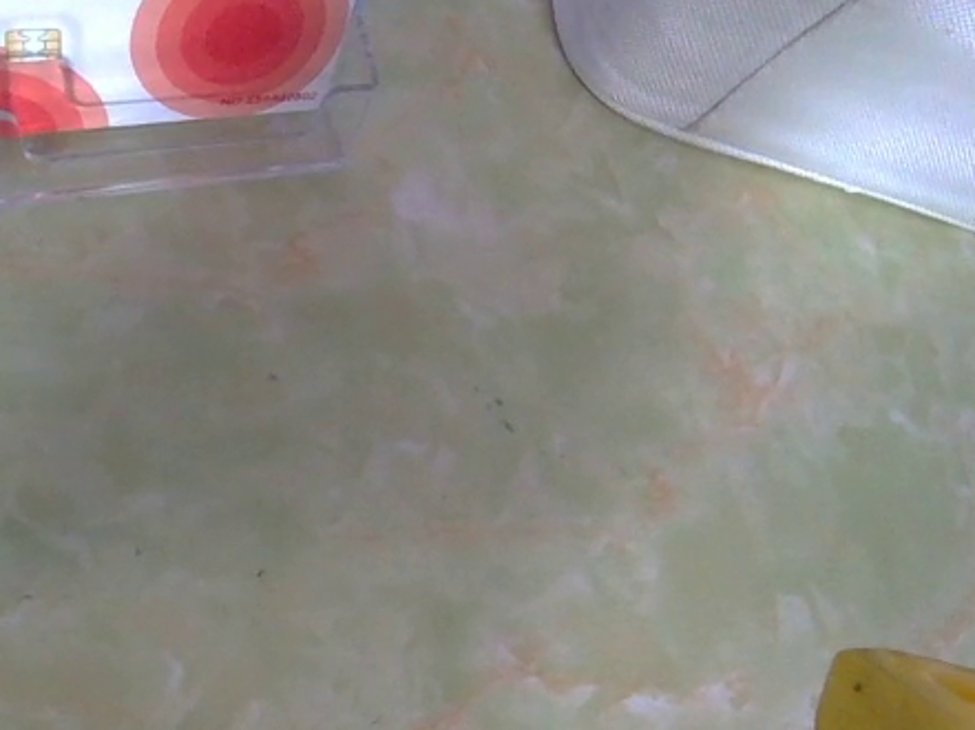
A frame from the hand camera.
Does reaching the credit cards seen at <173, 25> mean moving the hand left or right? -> left
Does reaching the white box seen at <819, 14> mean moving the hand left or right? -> right
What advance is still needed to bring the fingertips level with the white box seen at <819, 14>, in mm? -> ~182 millimetres
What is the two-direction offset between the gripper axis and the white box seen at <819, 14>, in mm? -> right 115 millimetres and up 42 millimetres
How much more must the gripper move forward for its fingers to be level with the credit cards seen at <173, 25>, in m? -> ~0.140 metres
